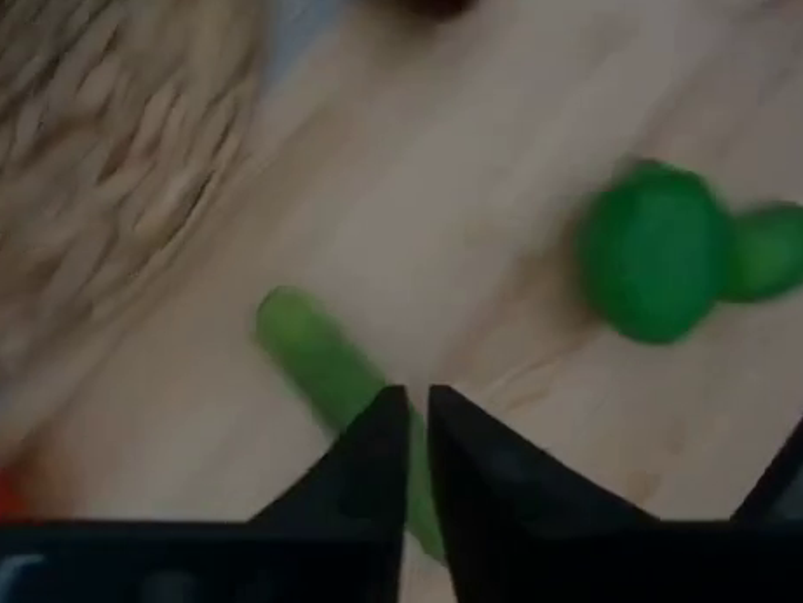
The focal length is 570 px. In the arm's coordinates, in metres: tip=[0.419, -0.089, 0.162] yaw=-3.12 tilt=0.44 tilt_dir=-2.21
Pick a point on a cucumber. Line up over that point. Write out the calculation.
Cucumber: at (330, 372)
Going straight down, the gripper lands at: (300, 355)
Offset right in the image ~ 0.013 m
Offset up in the image ~ -0.008 m
Image right, in the arm's axes = (cos(yaw), sin(yaw)) = (cos(-3.12), sin(-3.12)) = (-1.000, -0.022)
Image up, in the arm's axes = (-sin(yaw), cos(yaw)) = (0.022, -1.000)
Move = offset right * image right + offset up * image up = 0.013 * (-1.000, -0.022) + (-0.008) * (0.022, -1.000) = (-0.013, 0.008) m
Goal = tip + move = (0.419, -0.089) + (-0.013, 0.008) = (0.406, -0.081) m
Length of the move = sqrt((-0.013)**2 + 0.008**2) = 0.015 m
Lined up to begin with (within 0.02 m)? 0.015 < 0.02, so yes
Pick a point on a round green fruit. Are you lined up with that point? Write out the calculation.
Round green fruit: at (655, 229)
Going straight down, the gripper lands at: (300, 355)
Offset right in the image ~ 0.155 m
Offset up in the image ~ 0.057 m
Image right, in the arm's axes = (cos(yaw), sin(yaw)) = (cos(-3.12), sin(-3.12)) = (-1.000, -0.022)
Image up, in the arm's axes = (-sin(yaw), cos(yaw)) = (0.022, -1.000)
Move = offset right * image right + offset up * image up = 0.155 * (-1.000, -0.022) + 0.057 * (0.022, -1.000) = (-0.154, -0.060) m
Goal = tip + move = (0.419, -0.089) + (-0.154, -0.060) = (0.265, -0.149) m
Length of the move = sqrt((-0.154)**2 + (-0.060)**2) = 0.165 m
Lined up (within 0.02 m)? 0.165 >= 0.02, so no
